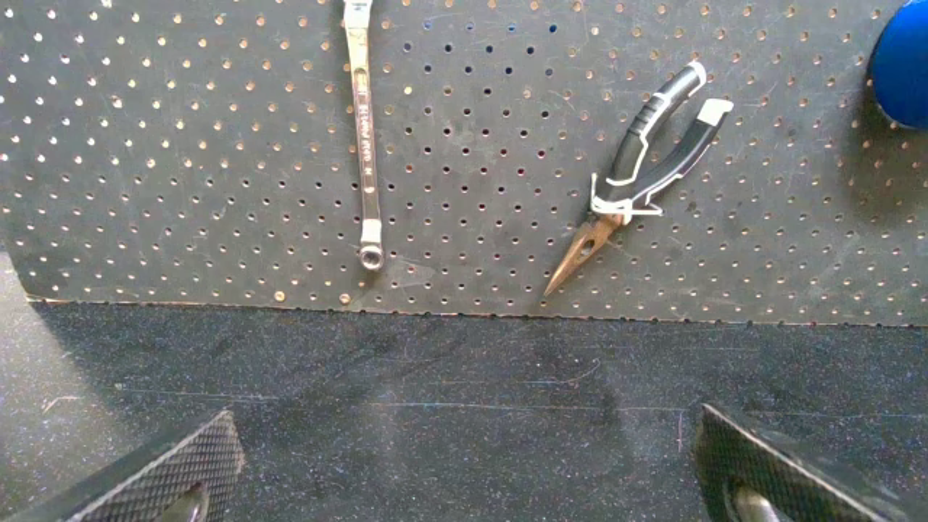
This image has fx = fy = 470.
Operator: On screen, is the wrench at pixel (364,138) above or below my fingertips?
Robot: Above
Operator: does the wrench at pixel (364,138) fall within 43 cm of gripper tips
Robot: Yes
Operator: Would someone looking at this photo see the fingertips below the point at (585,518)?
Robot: No
